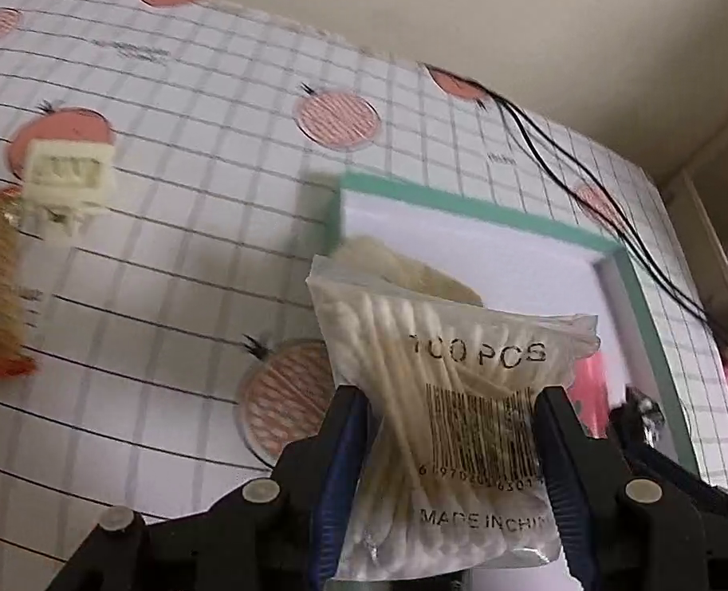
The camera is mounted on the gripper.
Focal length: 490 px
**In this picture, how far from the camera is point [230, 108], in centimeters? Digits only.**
31.1

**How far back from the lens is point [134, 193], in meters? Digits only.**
0.252

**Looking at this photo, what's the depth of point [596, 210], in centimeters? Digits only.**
40.2

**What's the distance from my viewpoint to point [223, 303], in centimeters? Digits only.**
24.1

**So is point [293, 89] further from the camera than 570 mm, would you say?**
no

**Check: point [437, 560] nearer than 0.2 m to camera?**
yes

